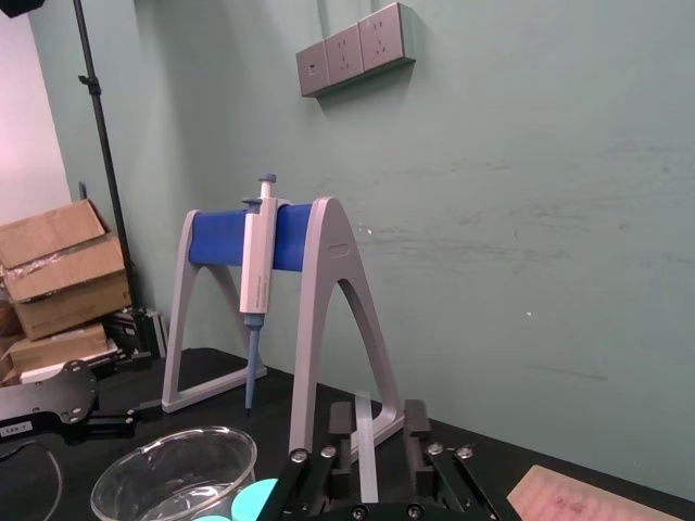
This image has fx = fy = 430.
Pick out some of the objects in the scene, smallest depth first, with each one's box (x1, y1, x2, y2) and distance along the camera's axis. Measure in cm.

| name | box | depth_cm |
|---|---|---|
| clear glass beaker | [91, 427, 256, 521] | 29.7 |
| blue pipette stand | [162, 198, 403, 450] | 39.7 |
| white pipette | [240, 174, 287, 416] | 43.5 |
| grey wall socket | [296, 2, 415, 98] | 71.0 |
| cardboard box | [21, 339, 118, 384] | 152.2 |
| cardboard box | [10, 325, 108, 373] | 154.4 |
| cardboard box | [0, 201, 130, 340] | 160.0 |

